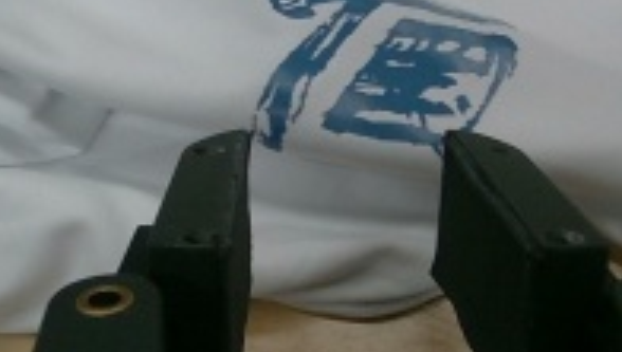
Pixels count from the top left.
By my estimate, the surface at <80, 150> is 13.4 cm from the camera.
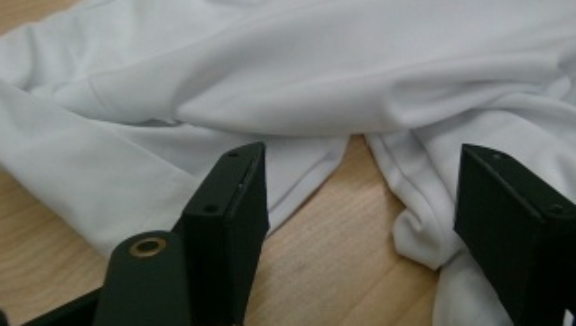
By my estimate, the surface at <541, 151> is 9.9 cm from the camera.
